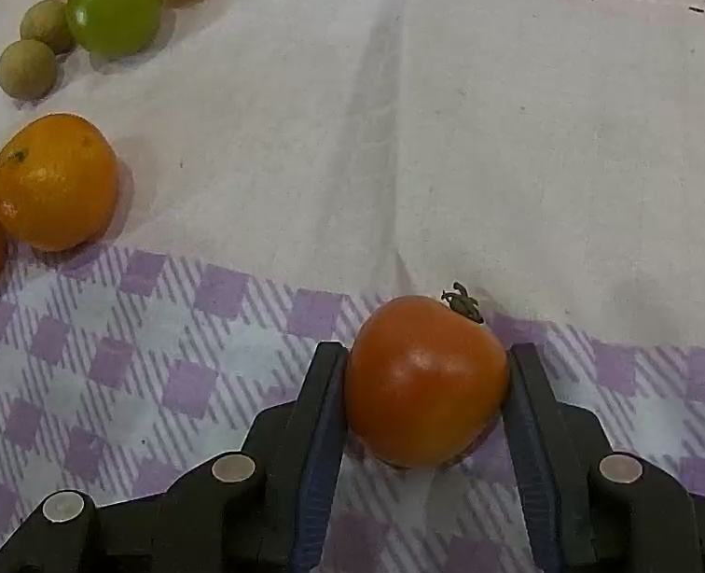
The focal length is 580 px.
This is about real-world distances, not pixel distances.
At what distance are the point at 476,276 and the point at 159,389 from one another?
85mm

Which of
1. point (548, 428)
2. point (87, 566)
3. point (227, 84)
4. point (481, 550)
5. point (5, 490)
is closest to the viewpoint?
point (87, 566)

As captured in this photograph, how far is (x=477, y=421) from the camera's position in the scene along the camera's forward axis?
0.348 feet

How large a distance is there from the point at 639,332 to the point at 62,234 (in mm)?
153

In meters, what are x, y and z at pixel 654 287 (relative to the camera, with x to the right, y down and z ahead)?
(0.074, 0.002, 0.128)

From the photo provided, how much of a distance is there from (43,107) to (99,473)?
0.138 meters

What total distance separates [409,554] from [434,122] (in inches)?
4.47

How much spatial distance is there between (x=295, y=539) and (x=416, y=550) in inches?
2.02

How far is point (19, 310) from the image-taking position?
15.8cm

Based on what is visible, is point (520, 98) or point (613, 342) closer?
point (613, 342)

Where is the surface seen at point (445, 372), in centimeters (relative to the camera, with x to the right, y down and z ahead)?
(1.7, 1.6, 10.3)

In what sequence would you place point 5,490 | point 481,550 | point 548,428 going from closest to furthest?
point 548,428 < point 481,550 < point 5,490

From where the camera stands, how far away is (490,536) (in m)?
0.114

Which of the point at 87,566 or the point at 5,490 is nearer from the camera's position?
the point at 87,566

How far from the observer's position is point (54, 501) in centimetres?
7.5

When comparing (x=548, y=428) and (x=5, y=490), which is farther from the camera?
(x=5, y=490)

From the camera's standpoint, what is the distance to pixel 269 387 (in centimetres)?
13.6

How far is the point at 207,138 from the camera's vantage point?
0.170 metres

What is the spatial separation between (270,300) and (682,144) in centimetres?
12.2

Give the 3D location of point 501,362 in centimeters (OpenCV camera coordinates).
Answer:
(2.8, 1.5, 10.8)

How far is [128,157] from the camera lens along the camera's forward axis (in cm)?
17.3

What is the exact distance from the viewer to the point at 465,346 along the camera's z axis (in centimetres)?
10.5

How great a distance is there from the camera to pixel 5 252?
16.3 centimetres
